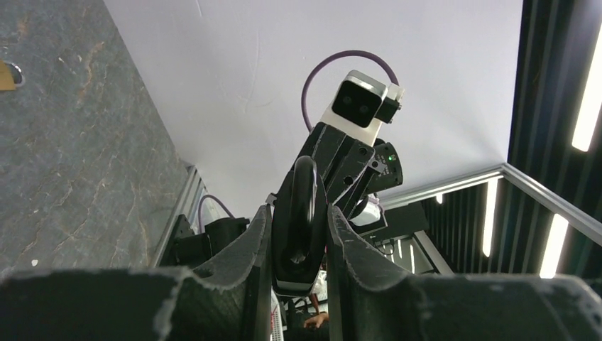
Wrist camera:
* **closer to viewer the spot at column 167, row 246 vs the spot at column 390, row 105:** The spot at column 390, row 105.
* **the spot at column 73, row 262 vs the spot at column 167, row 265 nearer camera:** The spot at column 73, row 262.
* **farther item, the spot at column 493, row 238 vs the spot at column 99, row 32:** The spot at column 493, row 238.
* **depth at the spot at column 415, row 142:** 35.7 in.
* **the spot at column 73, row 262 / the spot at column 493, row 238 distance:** 150.8 in.
